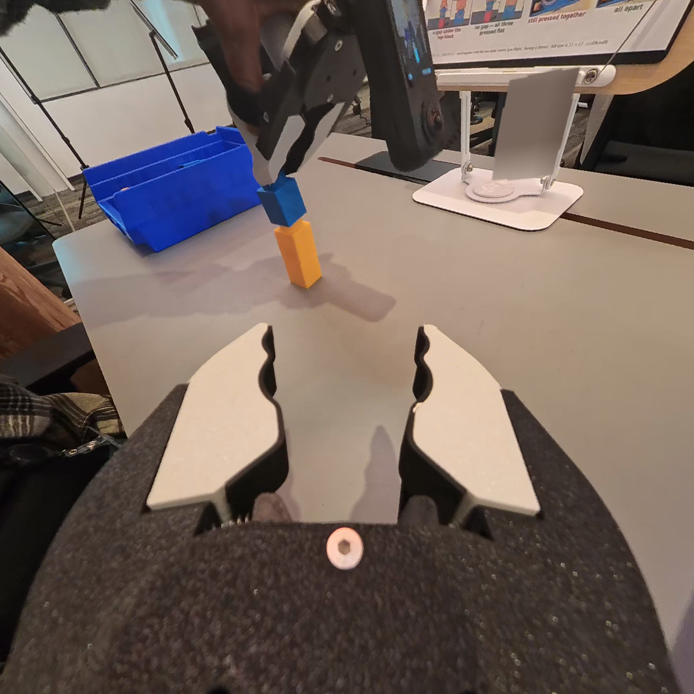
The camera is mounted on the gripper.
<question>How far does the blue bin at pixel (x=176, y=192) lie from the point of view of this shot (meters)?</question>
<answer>0.468 m</answer>
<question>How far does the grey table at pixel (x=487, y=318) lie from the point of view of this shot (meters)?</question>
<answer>0.308 m</answer>
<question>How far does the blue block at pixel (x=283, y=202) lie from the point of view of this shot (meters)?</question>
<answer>0.300 m</answer>
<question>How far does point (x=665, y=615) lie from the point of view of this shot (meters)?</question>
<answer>0.154 m</answer>
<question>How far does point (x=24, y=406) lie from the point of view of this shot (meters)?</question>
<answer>0.283 m</answer>
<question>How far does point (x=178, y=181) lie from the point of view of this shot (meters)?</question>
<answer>0.460 m</answer>
